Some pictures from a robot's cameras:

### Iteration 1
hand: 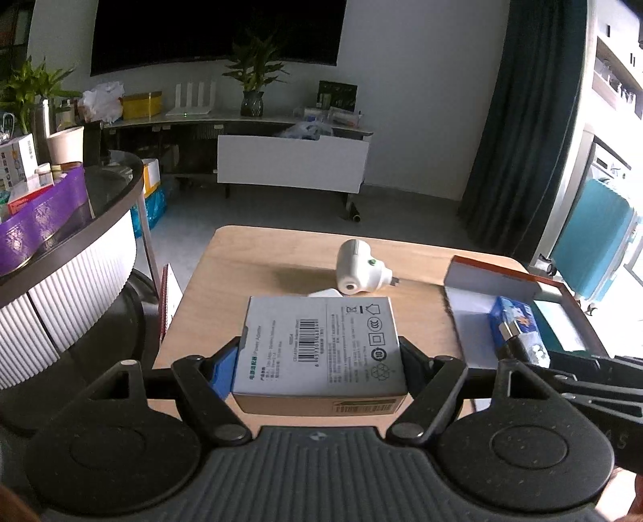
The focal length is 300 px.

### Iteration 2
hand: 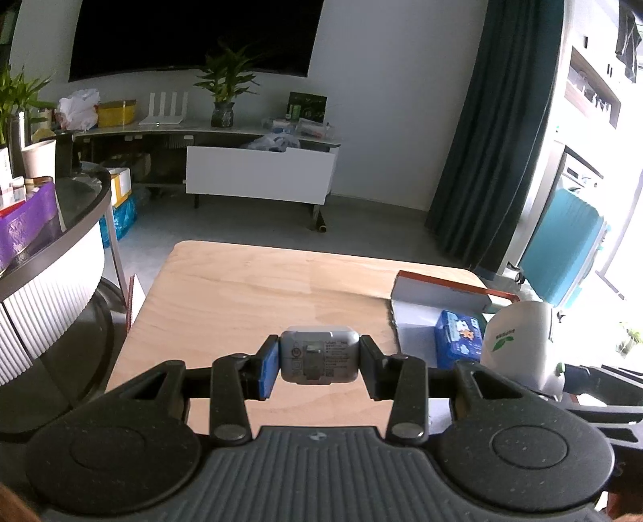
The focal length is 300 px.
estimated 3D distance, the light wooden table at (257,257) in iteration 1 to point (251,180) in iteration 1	80 centimeters
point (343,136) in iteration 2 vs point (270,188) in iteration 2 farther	point (343,136) in iteration 2
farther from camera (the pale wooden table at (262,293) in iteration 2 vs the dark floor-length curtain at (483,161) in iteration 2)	the dark floor-length curtain
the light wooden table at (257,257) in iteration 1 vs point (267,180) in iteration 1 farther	point (267,180) in iteration 1
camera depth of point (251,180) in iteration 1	110 centimeters
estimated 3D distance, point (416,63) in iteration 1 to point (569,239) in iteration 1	116 centimeters
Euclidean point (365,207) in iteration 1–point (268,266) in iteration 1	116 centimeters
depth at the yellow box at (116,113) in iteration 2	98 centimeters
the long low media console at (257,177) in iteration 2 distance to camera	109 centimeters
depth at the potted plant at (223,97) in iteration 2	106 centimeters
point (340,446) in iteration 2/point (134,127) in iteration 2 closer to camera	point (340,446) in iteration 2
